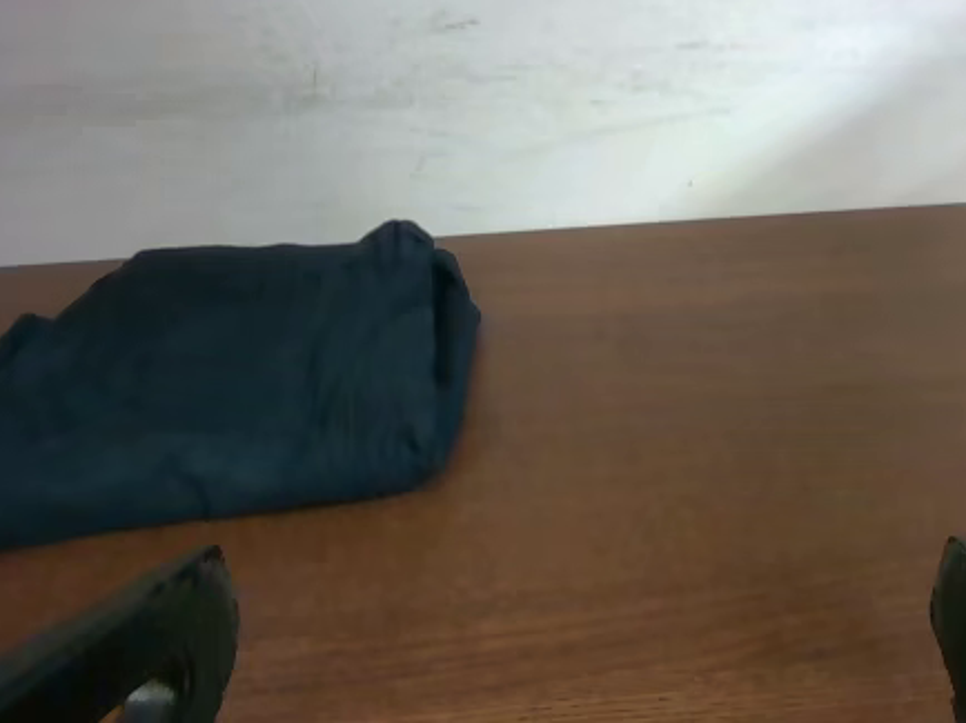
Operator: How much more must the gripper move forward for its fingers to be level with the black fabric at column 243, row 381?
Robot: 25.1 centimetres
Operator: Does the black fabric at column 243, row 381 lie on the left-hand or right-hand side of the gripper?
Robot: left
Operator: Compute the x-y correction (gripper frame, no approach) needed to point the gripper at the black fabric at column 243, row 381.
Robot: 17.9 centimetres left; 11.9 centimetres down
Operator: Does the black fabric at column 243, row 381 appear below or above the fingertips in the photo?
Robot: above
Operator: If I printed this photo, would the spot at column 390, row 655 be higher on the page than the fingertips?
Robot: no
